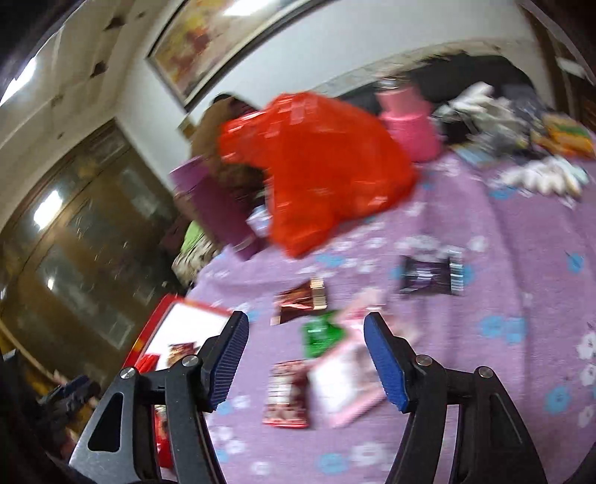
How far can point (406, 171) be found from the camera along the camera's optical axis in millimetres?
287

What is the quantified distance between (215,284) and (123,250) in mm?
2830

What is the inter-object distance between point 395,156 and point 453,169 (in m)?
0.107

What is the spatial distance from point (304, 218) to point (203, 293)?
246 mm

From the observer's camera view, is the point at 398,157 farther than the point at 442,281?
Yes

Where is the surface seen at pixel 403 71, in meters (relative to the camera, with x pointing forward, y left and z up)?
(0.253, -0.162, 0.299)

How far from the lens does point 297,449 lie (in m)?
0.145

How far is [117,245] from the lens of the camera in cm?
218.0

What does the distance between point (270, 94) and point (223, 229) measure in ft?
5.382

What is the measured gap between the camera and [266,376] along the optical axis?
22.2cm

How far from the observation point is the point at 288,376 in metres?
0.190

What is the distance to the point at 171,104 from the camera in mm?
1759

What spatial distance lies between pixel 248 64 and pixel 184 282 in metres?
2.169

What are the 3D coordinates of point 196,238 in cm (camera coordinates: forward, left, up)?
(202.8, 103.0, 16.7)

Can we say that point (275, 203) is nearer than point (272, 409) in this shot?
No

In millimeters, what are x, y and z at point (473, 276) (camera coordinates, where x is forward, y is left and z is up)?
(172, -160, -19)

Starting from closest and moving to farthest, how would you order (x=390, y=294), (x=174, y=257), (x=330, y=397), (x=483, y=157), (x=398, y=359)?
(x=398, y=359) < (x=330, y=397) < (x=390, y=294) < (x=483, y=157) < (x=174, y=257)

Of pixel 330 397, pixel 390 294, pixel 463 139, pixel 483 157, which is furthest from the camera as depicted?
pixel 463 139

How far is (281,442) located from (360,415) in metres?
0.078

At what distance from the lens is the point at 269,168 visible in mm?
298

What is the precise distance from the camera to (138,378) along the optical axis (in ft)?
0.190

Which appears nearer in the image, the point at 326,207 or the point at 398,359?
the point at 398,359

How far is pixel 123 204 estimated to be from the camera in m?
2.262
